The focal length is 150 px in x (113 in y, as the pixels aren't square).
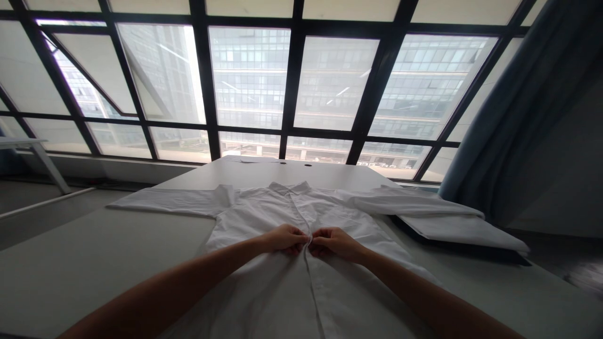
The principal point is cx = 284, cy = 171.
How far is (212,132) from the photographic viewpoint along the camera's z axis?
67.61 inches

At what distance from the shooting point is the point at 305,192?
669 millimetres

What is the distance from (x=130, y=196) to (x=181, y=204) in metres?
0.216

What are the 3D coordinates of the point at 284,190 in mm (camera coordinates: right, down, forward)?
(2, 112, 668)

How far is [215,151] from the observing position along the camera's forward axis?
187.2 centimetres

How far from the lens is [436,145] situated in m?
1.782

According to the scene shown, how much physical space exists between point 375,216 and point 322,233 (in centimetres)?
27.8

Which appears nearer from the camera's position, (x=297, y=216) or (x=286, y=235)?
(x=286, y=235)

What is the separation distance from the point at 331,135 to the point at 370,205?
1314 millimetres

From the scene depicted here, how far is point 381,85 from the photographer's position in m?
1.439

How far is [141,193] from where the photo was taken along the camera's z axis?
1.926 feet

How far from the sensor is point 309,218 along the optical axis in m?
0.445

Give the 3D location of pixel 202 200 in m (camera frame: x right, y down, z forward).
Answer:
(-0.301, 0.146, 0.561)

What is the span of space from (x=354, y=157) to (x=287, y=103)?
1.083 meters

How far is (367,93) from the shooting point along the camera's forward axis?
146.1 centimetres

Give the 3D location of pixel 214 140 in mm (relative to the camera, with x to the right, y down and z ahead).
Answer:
(-816, -474, 1773)

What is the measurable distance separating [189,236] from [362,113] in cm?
185.7

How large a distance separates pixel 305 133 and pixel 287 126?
221 mm

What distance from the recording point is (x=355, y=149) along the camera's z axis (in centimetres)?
171.7
